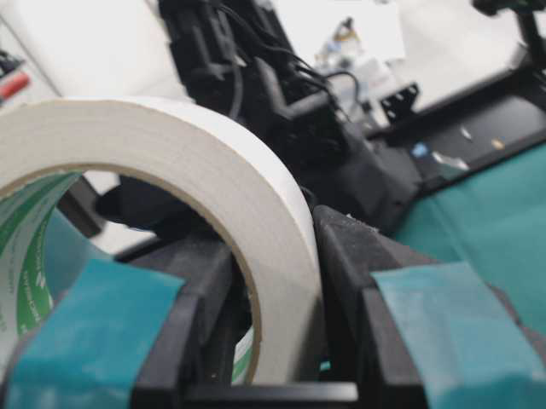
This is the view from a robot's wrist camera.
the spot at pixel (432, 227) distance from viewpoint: 0.597 m.
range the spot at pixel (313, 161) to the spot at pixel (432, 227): 0.152 m.
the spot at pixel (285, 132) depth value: 0.609 m.
